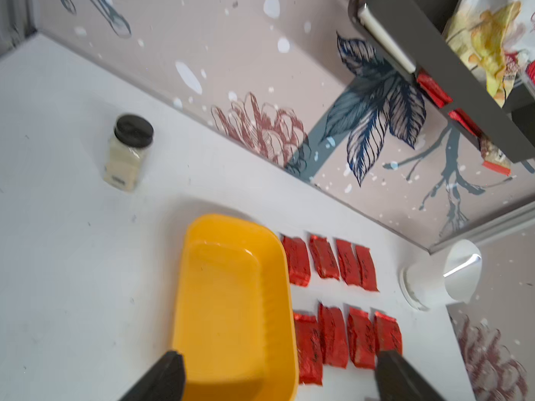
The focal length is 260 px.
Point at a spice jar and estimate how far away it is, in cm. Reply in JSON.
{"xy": [130, 141], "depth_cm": 31.3}
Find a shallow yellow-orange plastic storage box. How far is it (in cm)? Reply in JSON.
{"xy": [234, 320], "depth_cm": 38.3}
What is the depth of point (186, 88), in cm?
51.7
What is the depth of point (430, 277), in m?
0.62
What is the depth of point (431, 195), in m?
0.78
